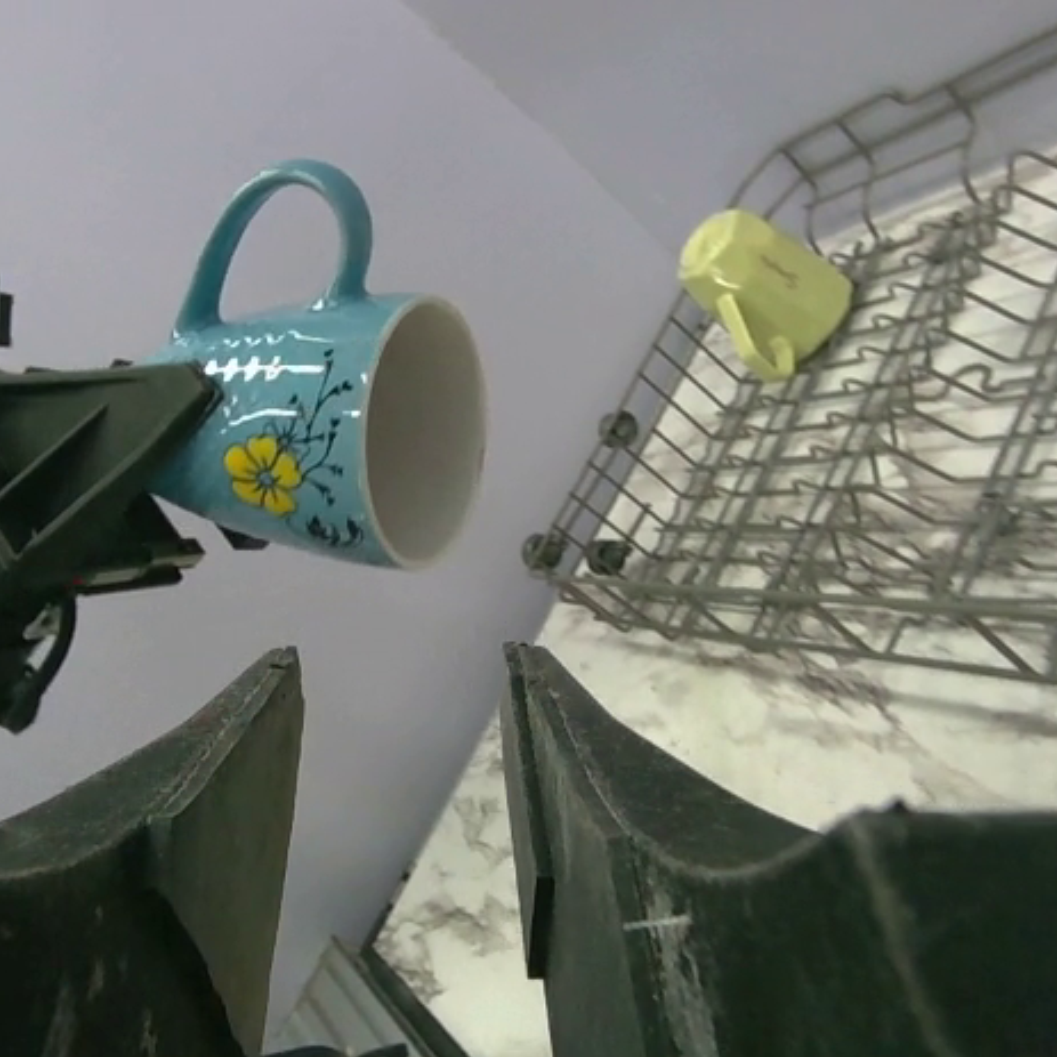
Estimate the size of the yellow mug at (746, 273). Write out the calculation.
True size ≈ 13.2 cm
Edges: (699, 225), (821, 348)
Apparent size = √((821 - 699)² + (348 - 225)²) = 173 px
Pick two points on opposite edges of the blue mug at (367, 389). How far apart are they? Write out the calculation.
True size ≈ 10.6 cm
Edges: (184, 306), (486, 443)
Apparent size = √((486 - 184)² + (443 - 306)²) = 332 px
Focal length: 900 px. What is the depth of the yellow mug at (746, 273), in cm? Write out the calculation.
Depth = focal length · true size / apparent size = 900 · 13.2 / 173 = 68.7 cm
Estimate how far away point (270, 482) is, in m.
0.25
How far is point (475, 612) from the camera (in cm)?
83.3
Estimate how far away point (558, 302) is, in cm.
86.7
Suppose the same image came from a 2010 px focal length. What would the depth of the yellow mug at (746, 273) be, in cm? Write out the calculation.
Depth = focal length · true size / apparent size = 2010 · 13.2 / 173 = 153.4 cm
